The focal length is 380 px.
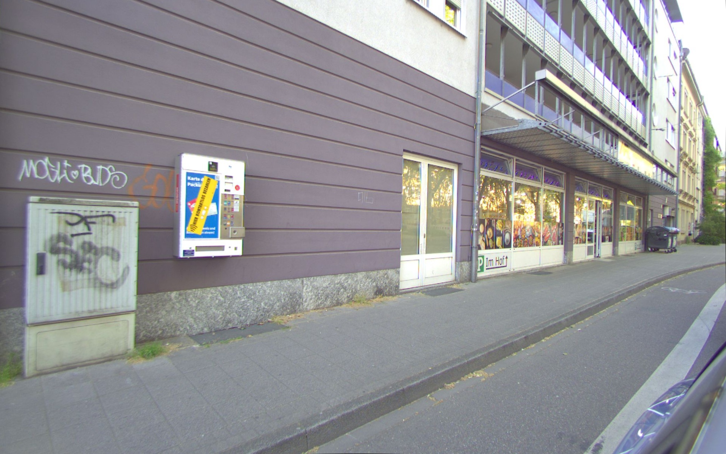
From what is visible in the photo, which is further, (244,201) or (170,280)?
(244,201)

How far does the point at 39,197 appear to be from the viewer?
117 inches

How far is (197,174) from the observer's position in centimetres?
390

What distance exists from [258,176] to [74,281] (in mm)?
2149

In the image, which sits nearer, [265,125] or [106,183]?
[106,183]

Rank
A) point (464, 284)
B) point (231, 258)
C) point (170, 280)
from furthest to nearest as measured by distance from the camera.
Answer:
point (464, 284) > point (231, 258) > point (170, 280)

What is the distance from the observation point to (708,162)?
44.2 meters

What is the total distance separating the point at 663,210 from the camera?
79.9ft

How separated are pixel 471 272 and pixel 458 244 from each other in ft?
2.27

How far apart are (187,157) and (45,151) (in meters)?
1.14

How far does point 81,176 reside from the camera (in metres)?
3.43

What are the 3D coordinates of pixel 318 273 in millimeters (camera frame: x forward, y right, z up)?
(5303, -567, -689)

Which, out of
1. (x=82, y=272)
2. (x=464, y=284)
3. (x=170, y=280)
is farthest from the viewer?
(x=464, y=284)

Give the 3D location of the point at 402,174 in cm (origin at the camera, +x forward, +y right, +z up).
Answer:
(653, 78, 80)

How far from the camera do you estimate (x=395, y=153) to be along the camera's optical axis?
6.41 metres

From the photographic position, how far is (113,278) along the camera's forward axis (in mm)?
3334

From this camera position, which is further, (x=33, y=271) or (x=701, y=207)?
(x=701, y=207)

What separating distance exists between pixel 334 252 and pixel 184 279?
2118 millimetres

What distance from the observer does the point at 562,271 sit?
10.4m

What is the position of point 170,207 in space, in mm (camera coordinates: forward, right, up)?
(3964, -1979, 150)

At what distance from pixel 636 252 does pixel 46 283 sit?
73.4 ft

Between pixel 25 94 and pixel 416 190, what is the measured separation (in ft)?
18.2

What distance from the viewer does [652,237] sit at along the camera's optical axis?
68.8ft
